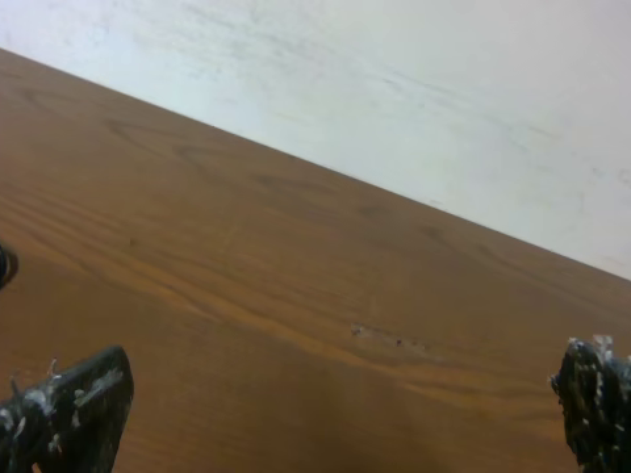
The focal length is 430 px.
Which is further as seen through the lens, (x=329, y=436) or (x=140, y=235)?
(x=140, y=235)

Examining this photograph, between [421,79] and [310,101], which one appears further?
[310,101]

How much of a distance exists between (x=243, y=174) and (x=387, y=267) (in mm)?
209

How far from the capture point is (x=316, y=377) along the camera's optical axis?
306 millimetres

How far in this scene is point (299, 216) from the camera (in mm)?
480

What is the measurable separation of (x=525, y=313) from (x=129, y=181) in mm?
437

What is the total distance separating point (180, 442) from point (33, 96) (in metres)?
0.48

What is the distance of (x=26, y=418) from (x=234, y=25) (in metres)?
0.55

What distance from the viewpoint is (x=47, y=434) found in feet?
0.24

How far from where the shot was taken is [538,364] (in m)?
0.38

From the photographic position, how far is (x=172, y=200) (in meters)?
0.44

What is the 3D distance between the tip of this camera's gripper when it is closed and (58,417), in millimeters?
53

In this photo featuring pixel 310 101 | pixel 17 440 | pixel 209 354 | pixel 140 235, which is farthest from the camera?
pixel 310 101

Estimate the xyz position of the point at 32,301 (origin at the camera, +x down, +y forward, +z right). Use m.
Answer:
(0.044, 0.293, -0.189)

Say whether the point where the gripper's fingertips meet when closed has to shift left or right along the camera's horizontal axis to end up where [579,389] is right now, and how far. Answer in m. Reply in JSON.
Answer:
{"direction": "right", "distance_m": 0.047}

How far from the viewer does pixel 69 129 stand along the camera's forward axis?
0.49 meters

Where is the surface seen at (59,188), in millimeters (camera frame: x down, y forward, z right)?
(-44, 401, -234)

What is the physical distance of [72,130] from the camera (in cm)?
49.0

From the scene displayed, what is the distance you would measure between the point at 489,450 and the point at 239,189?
35.1 centimetres

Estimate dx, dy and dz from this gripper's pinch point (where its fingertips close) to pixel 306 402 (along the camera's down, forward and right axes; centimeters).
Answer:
(7.7, 19.2, -1.0)

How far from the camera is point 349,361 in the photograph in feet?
1.07

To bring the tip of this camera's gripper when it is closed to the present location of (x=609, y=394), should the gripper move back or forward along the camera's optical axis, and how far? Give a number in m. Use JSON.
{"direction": "back", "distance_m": 0.022}

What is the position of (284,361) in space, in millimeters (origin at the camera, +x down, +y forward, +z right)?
(90, 309, -22)

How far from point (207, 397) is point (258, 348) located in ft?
0.18

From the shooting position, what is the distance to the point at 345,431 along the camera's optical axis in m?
0.28

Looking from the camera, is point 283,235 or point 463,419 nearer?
point 463,419

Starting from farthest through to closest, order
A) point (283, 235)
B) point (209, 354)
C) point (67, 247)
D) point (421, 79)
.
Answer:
point (421, 79)
point (283, 235)
point (67, 247)
point (209, 354)
